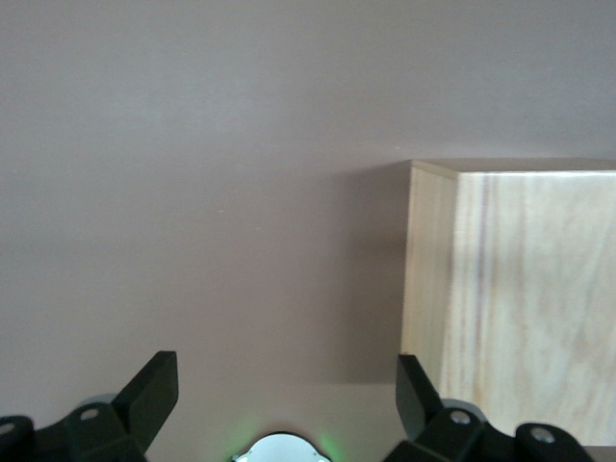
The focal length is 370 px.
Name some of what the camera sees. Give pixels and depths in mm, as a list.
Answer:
- box (509, 289): 411 mm

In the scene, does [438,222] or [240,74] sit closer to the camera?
[438,222]

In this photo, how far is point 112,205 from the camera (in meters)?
0.607

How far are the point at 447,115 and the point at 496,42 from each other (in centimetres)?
11.9

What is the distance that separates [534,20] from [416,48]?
0.562 ft

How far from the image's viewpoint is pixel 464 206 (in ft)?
1.272

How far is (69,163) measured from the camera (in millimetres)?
591

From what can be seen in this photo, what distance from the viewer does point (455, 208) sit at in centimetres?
39.2

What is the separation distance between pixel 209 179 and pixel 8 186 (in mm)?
330

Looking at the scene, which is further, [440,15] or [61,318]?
[61,318]

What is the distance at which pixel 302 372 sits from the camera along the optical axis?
0.678 meters

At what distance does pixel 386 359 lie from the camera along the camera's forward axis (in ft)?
2.195

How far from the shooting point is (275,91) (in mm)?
561

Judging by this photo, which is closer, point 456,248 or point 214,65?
point 456,248

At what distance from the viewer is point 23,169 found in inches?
23.40

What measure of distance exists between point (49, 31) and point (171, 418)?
67.9 centimetres

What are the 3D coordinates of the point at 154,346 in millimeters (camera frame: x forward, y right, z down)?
(669, -282, 200)

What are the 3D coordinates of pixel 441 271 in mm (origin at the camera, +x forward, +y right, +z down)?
(442, 155, 44)
